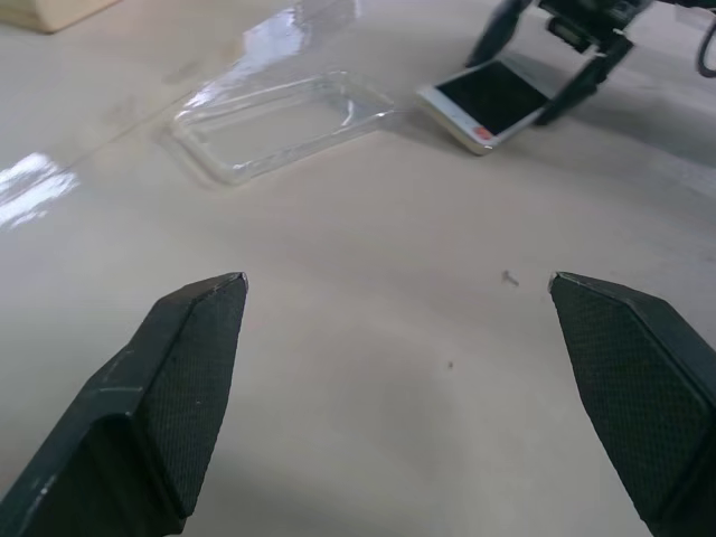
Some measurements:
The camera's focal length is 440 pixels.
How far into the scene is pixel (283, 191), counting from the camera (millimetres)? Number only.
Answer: 213
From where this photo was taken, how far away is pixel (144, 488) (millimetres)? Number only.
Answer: 61
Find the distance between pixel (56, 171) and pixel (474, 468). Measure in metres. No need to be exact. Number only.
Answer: 0.22
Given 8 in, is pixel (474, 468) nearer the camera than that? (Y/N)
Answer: Y
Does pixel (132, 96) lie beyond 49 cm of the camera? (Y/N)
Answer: N
